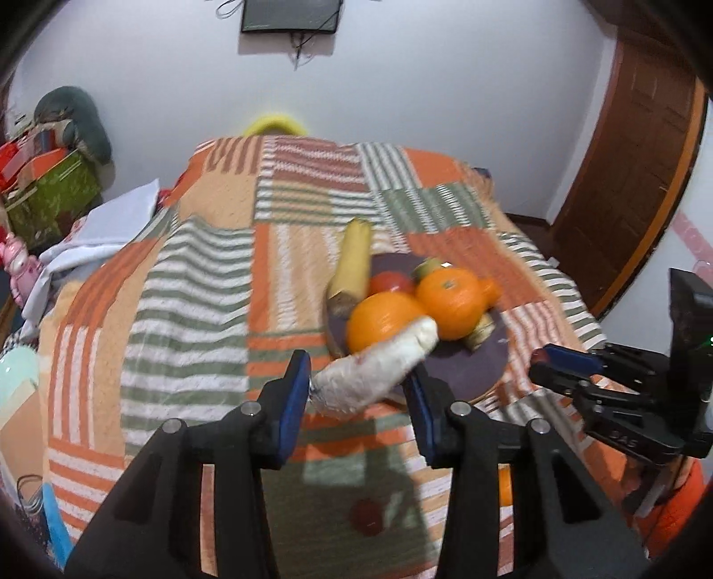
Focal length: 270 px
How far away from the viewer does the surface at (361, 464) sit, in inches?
6.6 inches

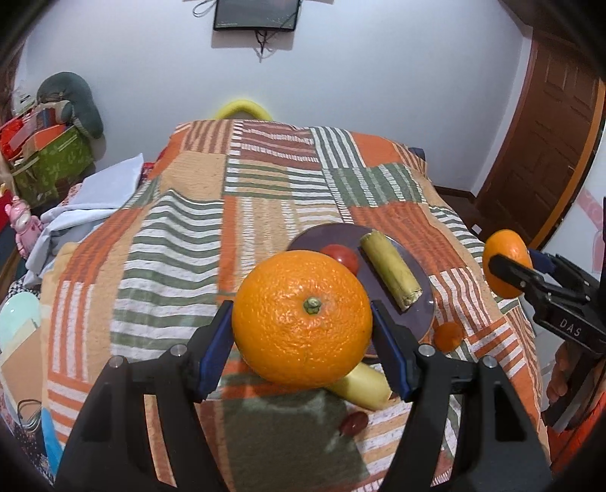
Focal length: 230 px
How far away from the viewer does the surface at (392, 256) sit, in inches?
10.5 inches

